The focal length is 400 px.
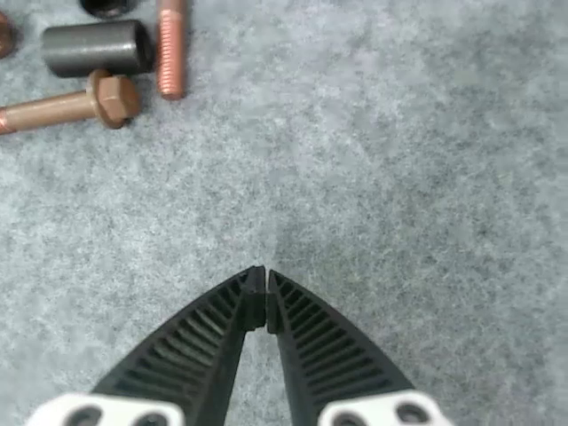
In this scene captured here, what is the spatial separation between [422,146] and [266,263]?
0.07 meters

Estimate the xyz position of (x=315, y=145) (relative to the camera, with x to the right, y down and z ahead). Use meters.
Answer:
(0.008, -0.024, 0.144)

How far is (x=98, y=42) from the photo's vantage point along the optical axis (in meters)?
0.14

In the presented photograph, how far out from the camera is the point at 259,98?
0.15m

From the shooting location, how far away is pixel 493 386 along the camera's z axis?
0.13 meters

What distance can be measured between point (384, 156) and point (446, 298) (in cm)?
5.3

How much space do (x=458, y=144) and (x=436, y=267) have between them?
44 mm

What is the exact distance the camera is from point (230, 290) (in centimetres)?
11.7

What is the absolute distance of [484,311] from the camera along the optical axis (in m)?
0.13

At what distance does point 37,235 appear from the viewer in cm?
14.8

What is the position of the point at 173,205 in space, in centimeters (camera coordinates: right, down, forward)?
(-4.3, -0.3, 14.5)

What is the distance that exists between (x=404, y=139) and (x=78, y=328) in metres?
0.13

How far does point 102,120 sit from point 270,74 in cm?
6.1

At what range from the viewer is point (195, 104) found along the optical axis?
0.15m

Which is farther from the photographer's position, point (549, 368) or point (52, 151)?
point (52, 151)

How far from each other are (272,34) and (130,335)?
12.0cm

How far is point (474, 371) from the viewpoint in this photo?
0.431 ft

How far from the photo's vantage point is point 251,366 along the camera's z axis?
0.448 feet

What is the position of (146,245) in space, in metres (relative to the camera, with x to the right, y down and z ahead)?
(-0.052, 0.012, 0.144)
